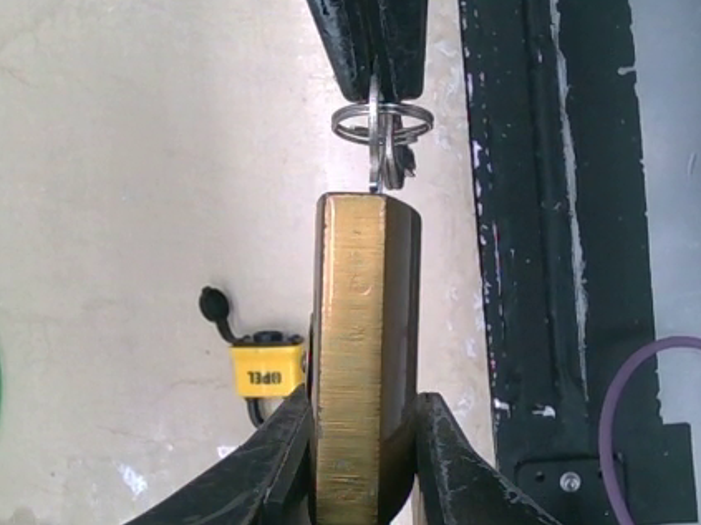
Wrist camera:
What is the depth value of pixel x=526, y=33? 0.47 metres
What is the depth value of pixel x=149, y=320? 0.50 metres
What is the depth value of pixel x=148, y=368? 0.50 metres
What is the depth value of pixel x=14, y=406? 0.51 metres
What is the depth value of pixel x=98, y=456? 0.50 metres
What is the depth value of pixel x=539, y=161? 0.47 metres
